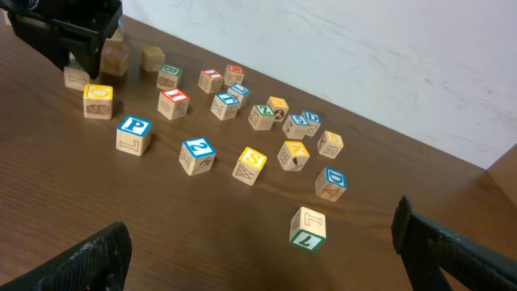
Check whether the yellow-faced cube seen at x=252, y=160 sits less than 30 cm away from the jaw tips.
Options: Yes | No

Yes

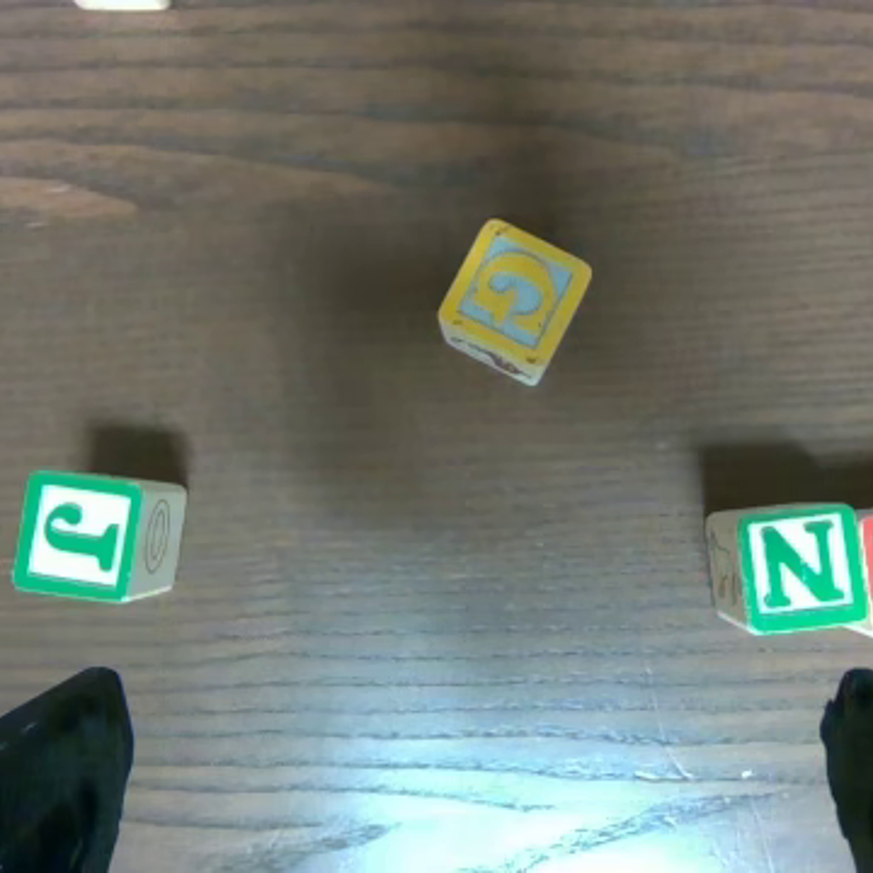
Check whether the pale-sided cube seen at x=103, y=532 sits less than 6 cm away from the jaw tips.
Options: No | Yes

No

